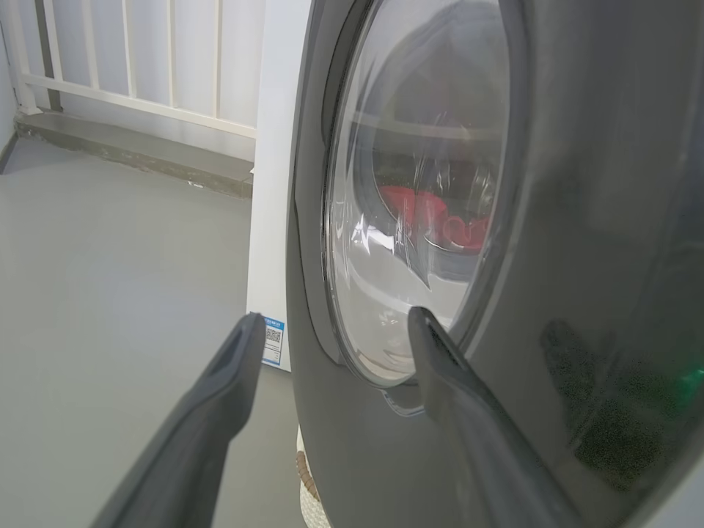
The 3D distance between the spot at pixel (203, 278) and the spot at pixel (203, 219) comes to 11in.
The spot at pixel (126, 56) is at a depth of 39in.
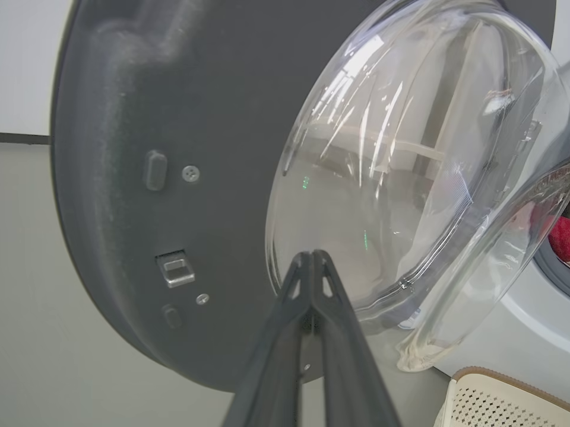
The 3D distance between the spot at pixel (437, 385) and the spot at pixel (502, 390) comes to 5in.
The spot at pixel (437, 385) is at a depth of 20in.
